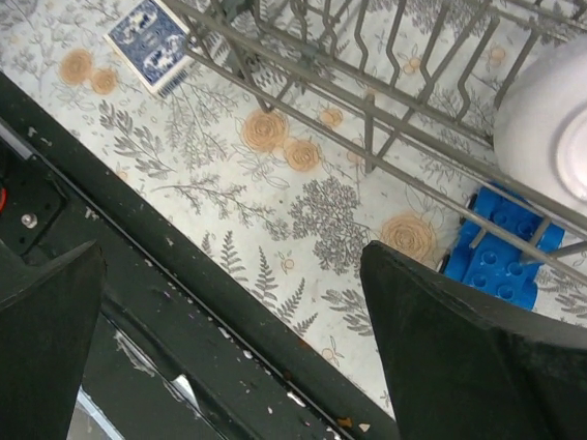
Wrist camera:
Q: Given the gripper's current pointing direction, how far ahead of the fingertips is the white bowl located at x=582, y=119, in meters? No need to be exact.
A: It's 0.08 meters.
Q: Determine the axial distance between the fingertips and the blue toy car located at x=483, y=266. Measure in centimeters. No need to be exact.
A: Close to 7 centimeters.
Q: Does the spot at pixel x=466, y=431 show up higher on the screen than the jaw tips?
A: No.
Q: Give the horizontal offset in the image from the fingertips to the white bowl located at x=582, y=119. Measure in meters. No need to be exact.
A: Best guess: 0.17 meters to the right.
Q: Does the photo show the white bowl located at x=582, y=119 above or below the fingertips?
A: In the photo, the white bowl located at x=582, y=119 is above the fingertips.
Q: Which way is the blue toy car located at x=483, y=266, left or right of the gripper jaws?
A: Pretty sure it's right.
